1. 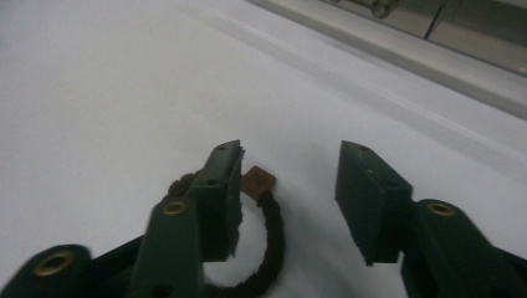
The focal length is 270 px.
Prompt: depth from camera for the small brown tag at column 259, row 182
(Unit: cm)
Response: 13.4 centimeters

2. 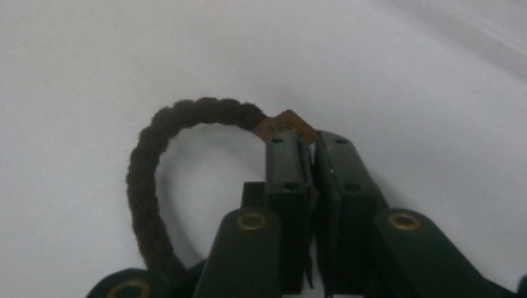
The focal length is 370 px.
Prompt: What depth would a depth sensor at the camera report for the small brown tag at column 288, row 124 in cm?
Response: 11.2 centimeters

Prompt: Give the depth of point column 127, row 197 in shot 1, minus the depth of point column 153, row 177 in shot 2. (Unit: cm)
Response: 2.5 centimeters

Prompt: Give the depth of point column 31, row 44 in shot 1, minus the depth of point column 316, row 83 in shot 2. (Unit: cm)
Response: 7.6 centimeters

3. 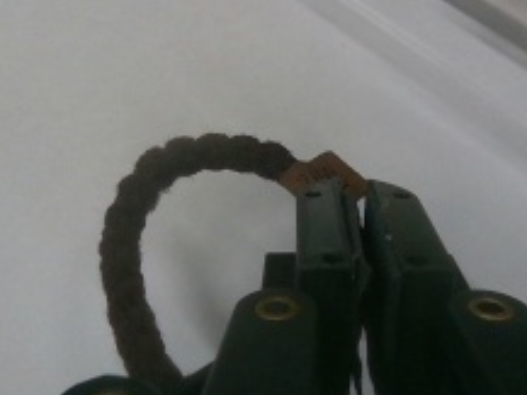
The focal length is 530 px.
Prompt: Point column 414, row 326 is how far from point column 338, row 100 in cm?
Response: 12.0 centimeters

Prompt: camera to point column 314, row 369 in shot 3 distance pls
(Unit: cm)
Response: 6.1 centimeters

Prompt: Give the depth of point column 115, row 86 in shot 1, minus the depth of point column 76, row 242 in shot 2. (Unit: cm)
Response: 6.3 centimeters

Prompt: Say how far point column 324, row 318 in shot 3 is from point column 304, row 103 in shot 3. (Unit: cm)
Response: 11.9 centimeters

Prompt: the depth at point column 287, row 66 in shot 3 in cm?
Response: 19.4 centimeters

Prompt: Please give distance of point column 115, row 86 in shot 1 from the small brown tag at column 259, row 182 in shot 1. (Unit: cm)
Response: 12.5 centimeters

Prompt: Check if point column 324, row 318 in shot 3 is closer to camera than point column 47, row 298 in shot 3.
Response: yes

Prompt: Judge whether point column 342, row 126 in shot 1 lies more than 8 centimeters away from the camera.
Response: yes

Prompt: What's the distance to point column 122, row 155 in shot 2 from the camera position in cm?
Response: 13.1 centimeters

